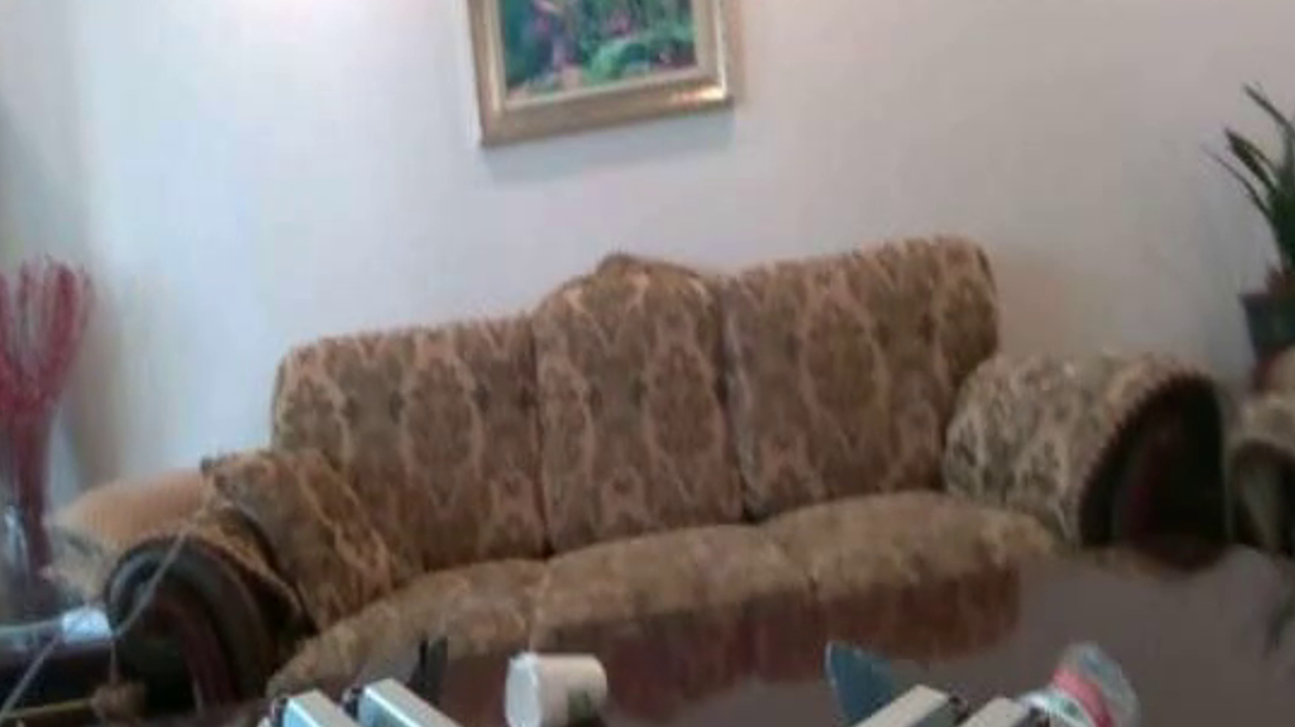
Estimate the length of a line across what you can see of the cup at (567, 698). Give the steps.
Physical span ≈ 10.9 cm
Endpoints: (504, 698), (605, 698)
Apparent span = 605 − 504 = 101 px
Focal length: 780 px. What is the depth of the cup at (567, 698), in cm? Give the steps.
Distance = focal length × physical span / apparent span = 780 × 10.9 / 101 = 84.2 cm
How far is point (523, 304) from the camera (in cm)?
239.1
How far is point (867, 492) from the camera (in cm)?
200.1
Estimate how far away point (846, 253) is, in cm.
216.1
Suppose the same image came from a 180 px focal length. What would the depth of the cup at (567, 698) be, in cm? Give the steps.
Distance = focal length × physical span / apparent span = 180 × 10.9 / 101 = 19.4 cm
